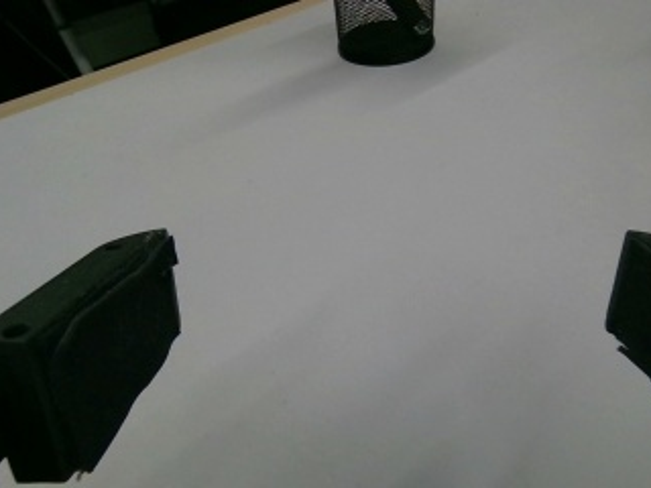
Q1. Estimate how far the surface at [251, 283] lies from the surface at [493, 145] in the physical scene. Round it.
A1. approximately 0.16 m

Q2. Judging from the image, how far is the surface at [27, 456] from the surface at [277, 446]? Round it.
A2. approximately 0.10 m

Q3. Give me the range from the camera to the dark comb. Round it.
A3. not in the image

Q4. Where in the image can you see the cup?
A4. [385, 29]

